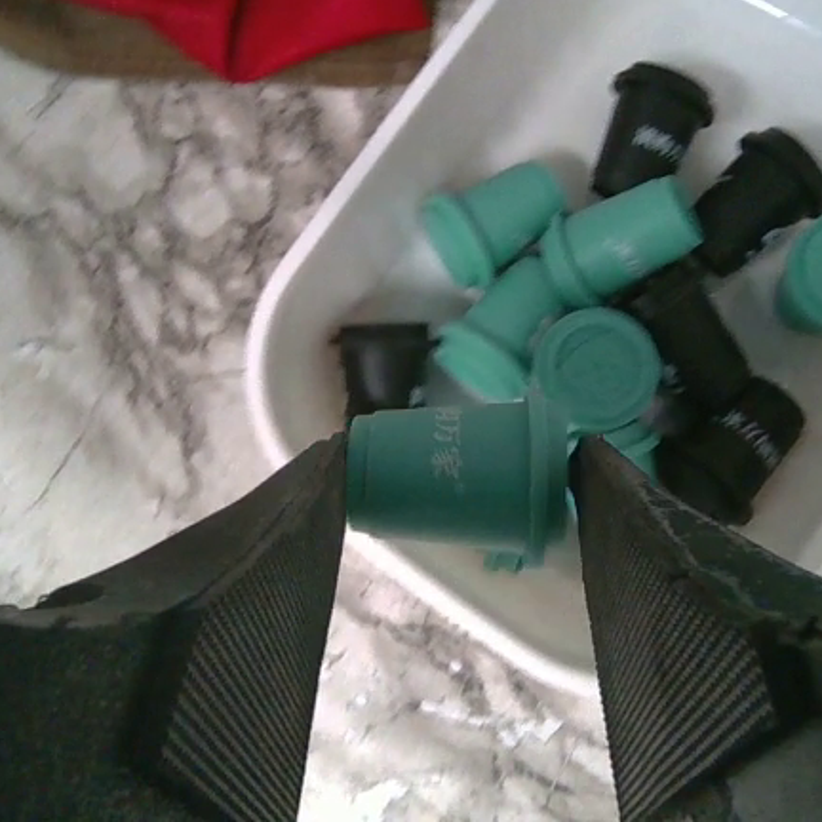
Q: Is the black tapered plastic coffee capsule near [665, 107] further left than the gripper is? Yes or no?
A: No
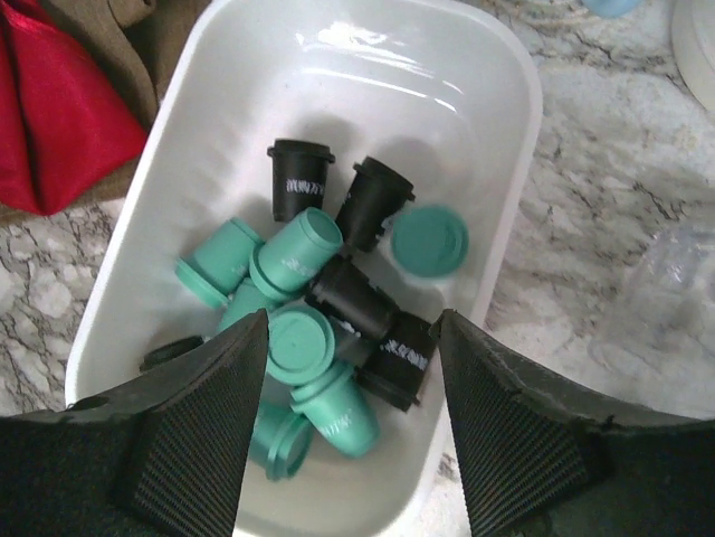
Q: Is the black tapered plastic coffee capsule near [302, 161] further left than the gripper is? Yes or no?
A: Yes
